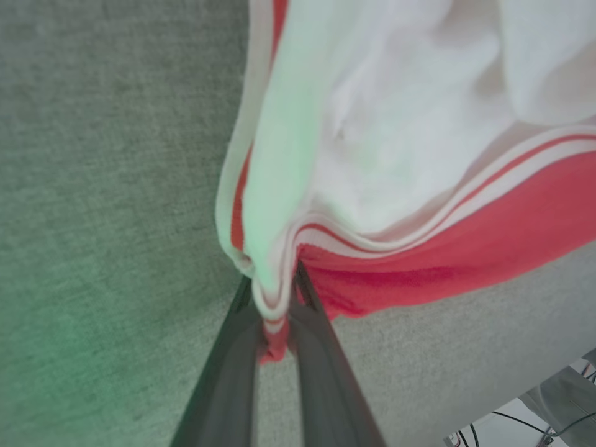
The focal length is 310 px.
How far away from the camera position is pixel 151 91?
6.3cm

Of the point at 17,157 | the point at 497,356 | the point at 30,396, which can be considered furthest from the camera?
the point at 497,356

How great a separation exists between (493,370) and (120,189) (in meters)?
0.24

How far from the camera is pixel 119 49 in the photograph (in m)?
0.06

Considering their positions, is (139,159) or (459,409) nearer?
(139,159)

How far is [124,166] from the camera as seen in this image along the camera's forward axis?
0.220 ft

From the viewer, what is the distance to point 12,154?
5.6 cm

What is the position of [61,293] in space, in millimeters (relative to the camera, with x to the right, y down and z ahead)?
(-59, 17, 72)

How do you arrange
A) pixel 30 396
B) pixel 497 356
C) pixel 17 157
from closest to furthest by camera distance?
pixel 17 157
pixel 30 396
pixel 497 356

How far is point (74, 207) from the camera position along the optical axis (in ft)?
0.21

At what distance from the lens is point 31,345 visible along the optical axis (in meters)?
0.07

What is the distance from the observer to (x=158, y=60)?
61 millimetres

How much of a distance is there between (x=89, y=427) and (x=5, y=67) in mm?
101

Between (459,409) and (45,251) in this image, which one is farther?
(459,409)

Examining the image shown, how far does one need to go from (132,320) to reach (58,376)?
2.5cm

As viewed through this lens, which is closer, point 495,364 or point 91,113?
point 91,113

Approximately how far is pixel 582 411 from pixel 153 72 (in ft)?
3.17

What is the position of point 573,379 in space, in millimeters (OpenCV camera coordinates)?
(629, 357, 703)

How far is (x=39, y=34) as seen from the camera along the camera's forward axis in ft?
0.17

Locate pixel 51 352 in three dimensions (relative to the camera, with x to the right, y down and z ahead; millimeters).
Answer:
(-65, 34, 76)

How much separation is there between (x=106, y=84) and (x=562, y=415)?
97.2cm

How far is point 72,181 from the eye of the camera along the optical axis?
63mm

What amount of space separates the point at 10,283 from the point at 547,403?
96.6 centimetres
